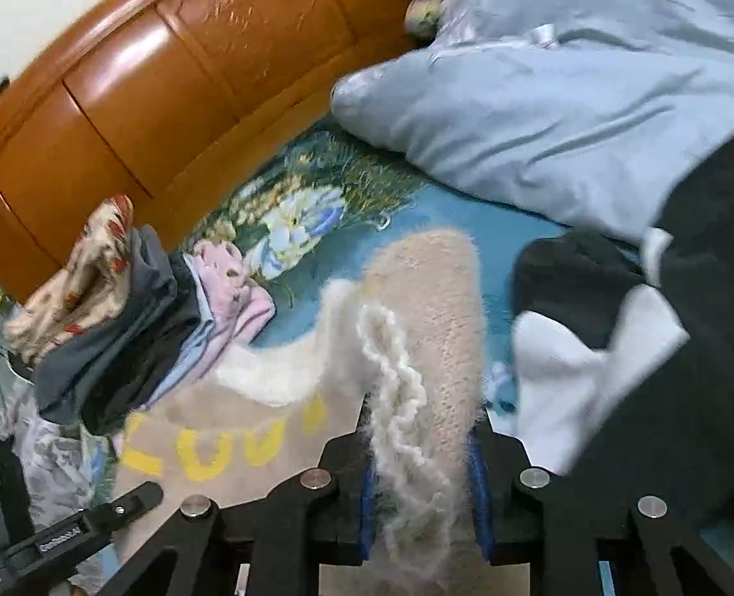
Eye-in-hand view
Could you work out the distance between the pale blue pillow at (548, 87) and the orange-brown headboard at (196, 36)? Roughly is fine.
About 77 cm
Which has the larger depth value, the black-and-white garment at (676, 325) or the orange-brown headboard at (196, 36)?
The orange-brown headboard
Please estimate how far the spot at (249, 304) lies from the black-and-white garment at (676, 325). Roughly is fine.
About 45 cm
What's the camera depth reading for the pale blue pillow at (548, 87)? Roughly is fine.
About 36 cm
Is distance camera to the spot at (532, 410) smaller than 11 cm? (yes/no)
No
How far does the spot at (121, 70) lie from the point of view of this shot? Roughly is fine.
About 63 cm
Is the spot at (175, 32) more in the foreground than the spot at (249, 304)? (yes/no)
No
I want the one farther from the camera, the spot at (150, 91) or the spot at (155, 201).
The spot at (155, 201)
